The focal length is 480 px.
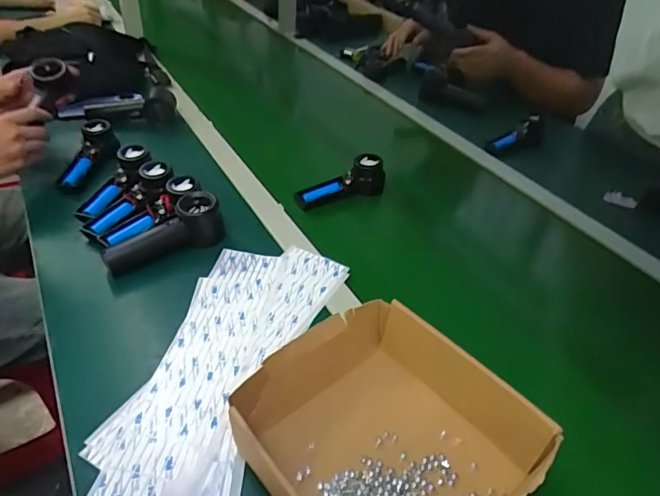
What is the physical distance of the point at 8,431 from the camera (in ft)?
3.916

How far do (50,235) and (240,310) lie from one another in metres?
0.342

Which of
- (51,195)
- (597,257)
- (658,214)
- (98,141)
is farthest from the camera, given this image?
(597,257)

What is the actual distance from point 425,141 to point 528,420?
0.947 meters

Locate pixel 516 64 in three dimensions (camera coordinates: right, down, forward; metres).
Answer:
(0.446, -0.438, 1.144)

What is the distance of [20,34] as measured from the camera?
115.5 centimetres

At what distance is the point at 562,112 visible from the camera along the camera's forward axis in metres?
1.277

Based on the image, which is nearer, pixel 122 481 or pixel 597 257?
pixel 122 481

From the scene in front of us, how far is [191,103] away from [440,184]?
0.760 meters

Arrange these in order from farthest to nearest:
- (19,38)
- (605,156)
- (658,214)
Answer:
1. (19,38)
2. (605,156)
3. (658,214)

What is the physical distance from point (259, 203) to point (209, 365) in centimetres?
32.1

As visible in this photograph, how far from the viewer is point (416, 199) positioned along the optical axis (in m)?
1.570

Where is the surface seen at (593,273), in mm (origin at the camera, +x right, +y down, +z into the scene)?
(955, 91, 1734)

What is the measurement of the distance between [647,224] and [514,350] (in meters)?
1.180

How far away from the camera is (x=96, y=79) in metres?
1.045

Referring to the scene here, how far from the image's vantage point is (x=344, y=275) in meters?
0.634

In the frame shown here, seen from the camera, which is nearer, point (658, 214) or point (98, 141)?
point (98, 141)

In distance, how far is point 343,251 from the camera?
825 mm

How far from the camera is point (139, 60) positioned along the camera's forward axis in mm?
1185

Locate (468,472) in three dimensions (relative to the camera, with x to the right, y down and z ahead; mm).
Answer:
(126, 205, 436)

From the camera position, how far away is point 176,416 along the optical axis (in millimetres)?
467

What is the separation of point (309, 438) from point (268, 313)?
16.7cm

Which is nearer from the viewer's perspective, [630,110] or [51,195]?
[51,195]
